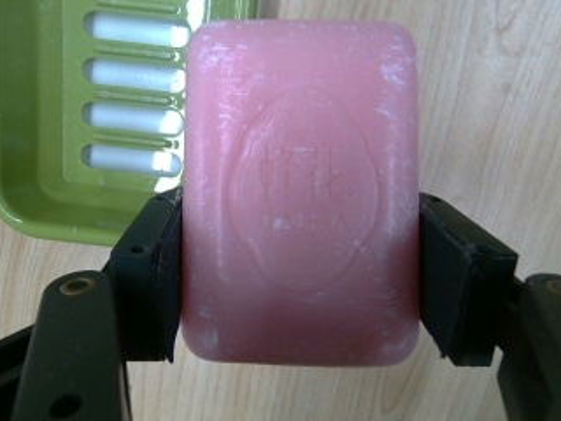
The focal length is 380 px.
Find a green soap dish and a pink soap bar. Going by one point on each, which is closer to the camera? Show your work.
Green soap dish: at (83, 57), depth ≈ 14.9 cm
Pink soap bar: at (302, 214), depth ≈ 7.0 cm
Compare the depths: 7.0 < 14.9
Closer: pink soap bar
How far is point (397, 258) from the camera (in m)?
0.072
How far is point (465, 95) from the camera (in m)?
0.159
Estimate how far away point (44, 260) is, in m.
0.180
